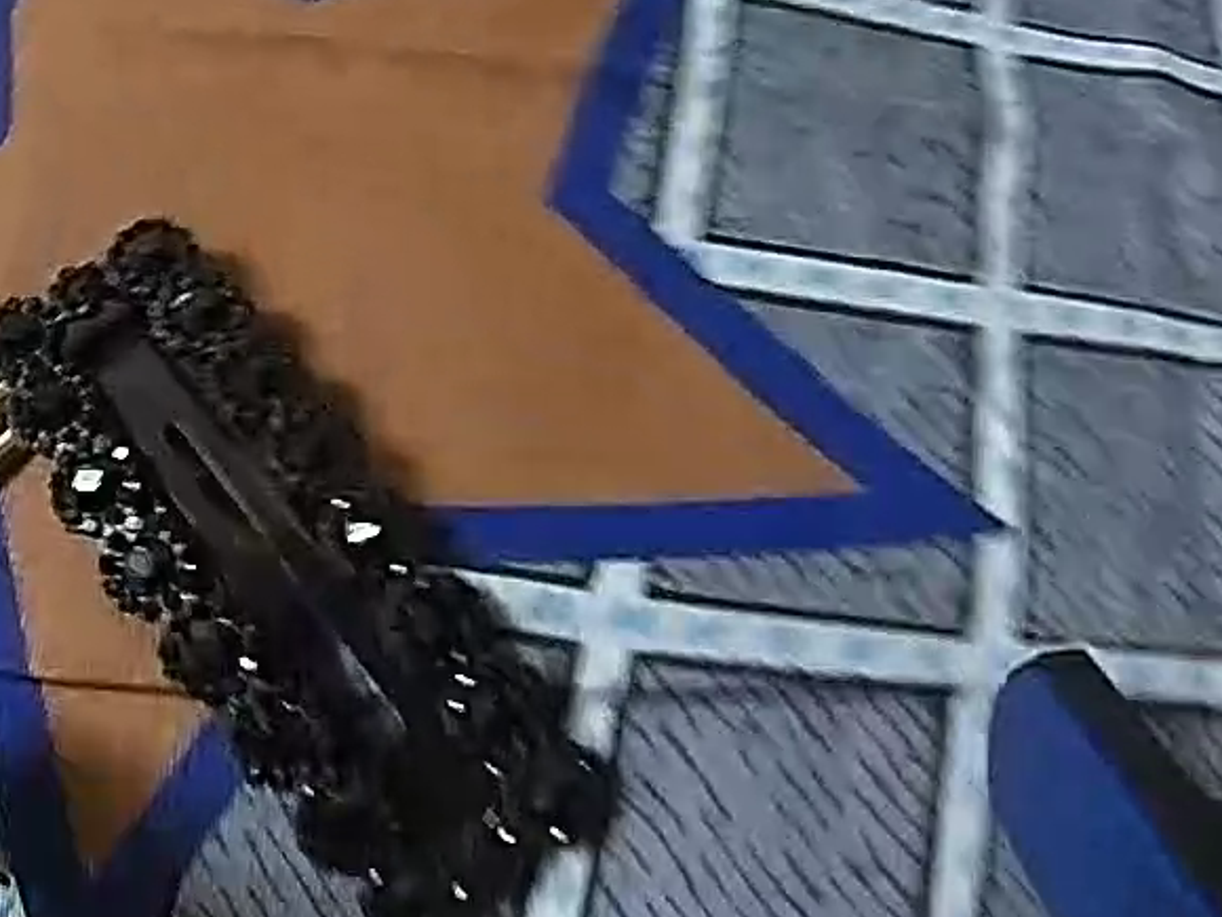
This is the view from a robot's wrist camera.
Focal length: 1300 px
Please work out how wide the black beaded barrette is. A rough figure will do.
=> 30 millimeters
